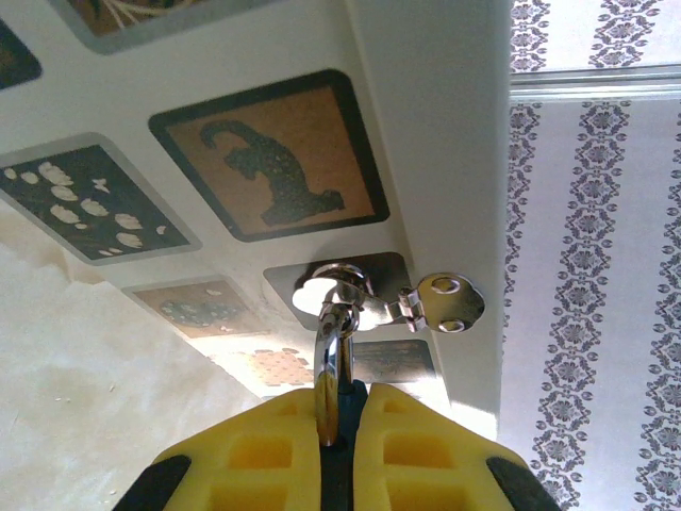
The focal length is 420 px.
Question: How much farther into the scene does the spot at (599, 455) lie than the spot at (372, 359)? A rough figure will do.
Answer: ~0.50m.

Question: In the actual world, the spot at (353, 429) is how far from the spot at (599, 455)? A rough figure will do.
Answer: ~0.71m.

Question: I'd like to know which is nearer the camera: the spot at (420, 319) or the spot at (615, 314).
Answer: The spot at (420, 319).

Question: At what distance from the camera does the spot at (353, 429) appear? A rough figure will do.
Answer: ~0.07m.

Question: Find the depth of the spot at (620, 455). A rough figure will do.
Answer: ~0.60m.

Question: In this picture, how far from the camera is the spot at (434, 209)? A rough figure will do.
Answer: ~0.06m.

